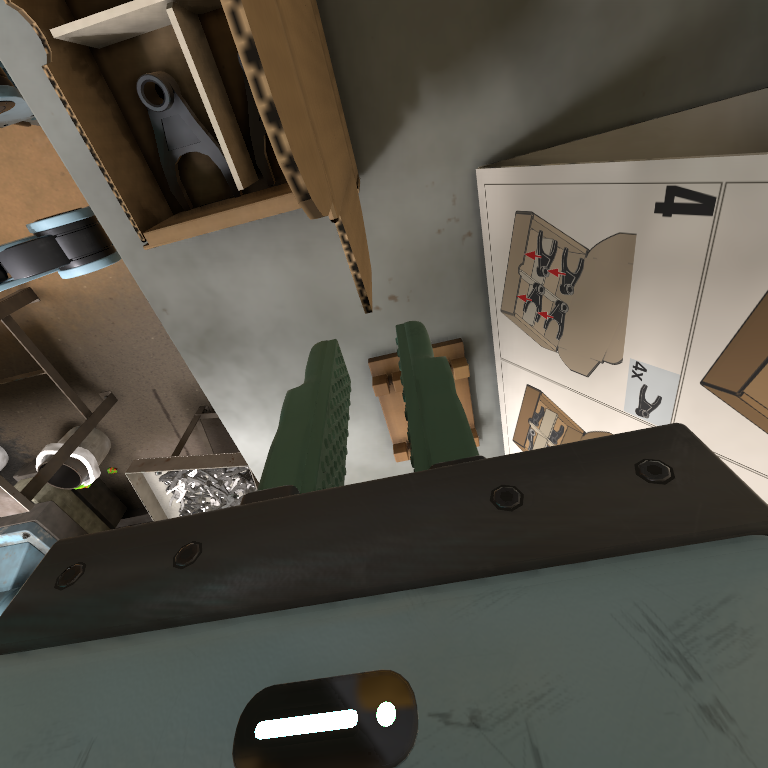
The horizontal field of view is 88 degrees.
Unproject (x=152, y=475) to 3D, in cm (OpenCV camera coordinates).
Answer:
(-65.8, 26.0, 113.4)

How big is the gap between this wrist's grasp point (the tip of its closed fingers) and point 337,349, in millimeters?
15

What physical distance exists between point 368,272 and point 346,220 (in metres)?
0.04

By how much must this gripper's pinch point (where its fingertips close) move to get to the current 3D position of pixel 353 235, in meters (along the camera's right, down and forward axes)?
(-0.006, -0.041, -0.012)

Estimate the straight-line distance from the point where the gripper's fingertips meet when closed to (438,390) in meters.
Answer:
0.05

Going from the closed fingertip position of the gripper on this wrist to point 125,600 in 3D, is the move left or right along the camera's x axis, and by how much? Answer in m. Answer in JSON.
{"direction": "left", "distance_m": 0.034}

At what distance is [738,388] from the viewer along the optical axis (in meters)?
0.19

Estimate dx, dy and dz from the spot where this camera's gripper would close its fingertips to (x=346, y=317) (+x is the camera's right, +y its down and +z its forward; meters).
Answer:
(-0.025, -0.041, 0.165)

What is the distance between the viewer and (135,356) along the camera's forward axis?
125.6 centimetres

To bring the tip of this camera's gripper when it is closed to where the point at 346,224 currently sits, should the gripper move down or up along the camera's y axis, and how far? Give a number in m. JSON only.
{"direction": "up", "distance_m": 0.039}

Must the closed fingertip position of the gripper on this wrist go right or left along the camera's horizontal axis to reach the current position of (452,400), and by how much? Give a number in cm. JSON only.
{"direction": "right", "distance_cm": 2.2}

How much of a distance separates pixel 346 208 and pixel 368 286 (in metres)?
0.03

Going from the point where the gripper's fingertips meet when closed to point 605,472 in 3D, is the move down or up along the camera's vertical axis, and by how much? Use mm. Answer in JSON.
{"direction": "down", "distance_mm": 24}

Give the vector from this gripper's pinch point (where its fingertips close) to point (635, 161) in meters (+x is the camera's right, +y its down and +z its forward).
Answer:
(0.116, -0.087, 0.025)

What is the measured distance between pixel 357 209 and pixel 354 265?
65 mm

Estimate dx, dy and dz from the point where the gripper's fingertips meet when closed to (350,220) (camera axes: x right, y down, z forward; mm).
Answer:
(-7, -46, -11)

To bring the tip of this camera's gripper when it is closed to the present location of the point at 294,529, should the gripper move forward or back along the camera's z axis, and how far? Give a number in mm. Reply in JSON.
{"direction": "back", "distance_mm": 90}

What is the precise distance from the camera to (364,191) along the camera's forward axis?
0.27 meters

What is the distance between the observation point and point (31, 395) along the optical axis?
132.6 cm

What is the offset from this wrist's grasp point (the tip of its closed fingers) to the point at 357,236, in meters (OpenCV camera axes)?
(-0.006, -0.046, 0.002)
